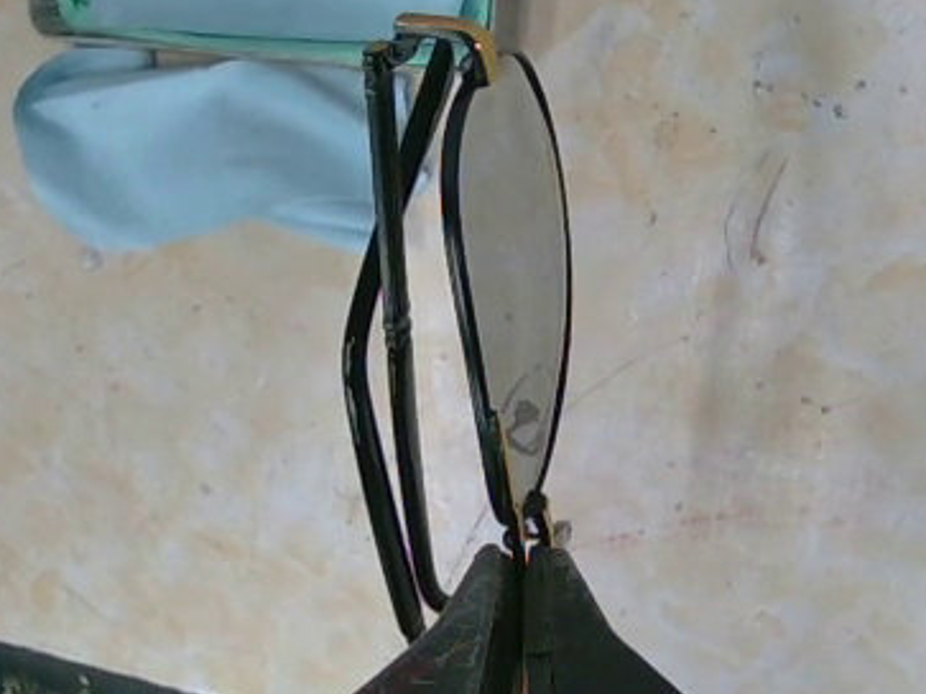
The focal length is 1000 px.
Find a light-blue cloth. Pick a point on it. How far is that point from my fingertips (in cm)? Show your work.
Where the fingertips would meet: pixel (531, 562), depth ≈ 14.9 cm
Light-blue cloth: pixel (144, 156), depth ≈ 31.3 cm
Ahead = object depth - fingertip depth = 31.3 - 14.9 = 16.4 cm
Right of the fingertips ≈ -12.6 cm
Down from the fingertips ≈ -10.5 cm
Distance = sqrt(ahead^2 + right^2 + down^2) = sqrt(16.4^2 + (-12.6)^2 + (-10.5)^2) = 23.2 cm
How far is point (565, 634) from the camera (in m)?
0.105
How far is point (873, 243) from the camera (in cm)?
25.1
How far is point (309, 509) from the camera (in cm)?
34.0
